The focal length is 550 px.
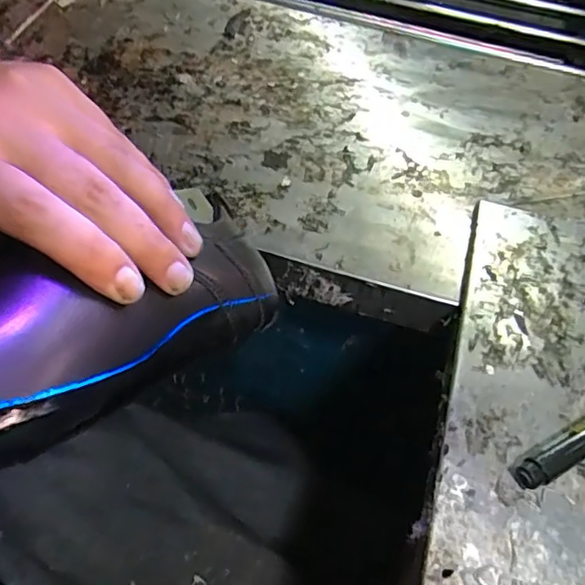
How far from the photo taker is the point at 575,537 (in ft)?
0.960

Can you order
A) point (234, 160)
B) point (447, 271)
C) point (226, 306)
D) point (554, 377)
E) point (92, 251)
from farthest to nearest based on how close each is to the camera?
point (234, 160) → point (447, 271) → point (554, 377) → point (226, 306) → point (92, 251)

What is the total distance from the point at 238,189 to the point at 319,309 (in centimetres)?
16.6

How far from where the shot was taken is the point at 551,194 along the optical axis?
1.458 feet

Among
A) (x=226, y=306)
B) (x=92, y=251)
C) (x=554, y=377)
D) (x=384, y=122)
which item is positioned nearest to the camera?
(x=92, y=251)

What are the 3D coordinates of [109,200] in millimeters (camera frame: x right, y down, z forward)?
(-71, -35, 213)

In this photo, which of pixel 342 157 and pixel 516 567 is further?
pixel 342 157

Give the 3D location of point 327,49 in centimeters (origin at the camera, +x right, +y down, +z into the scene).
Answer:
(3.0, -22.3, 53.1)

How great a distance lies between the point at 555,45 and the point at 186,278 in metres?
0.652

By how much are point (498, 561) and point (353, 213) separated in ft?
0.801

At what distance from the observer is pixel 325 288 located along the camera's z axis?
400mm

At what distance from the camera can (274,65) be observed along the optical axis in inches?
20.06

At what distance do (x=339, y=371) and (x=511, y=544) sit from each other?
32.9 centimetres

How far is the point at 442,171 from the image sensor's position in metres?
0.449

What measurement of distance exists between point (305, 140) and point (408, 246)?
0.126 metres

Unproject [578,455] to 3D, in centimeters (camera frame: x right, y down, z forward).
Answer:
(15.6, 9.0, 30.7)

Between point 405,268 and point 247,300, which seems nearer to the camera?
point 247,300

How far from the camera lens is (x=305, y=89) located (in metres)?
0.494

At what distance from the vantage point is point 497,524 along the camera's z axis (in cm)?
29.2

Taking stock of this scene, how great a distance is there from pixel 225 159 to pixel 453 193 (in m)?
0.176

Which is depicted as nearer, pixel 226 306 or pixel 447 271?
pixel 226 306

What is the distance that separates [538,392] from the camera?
33.8 centimetres

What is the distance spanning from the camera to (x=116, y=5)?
0.550 m
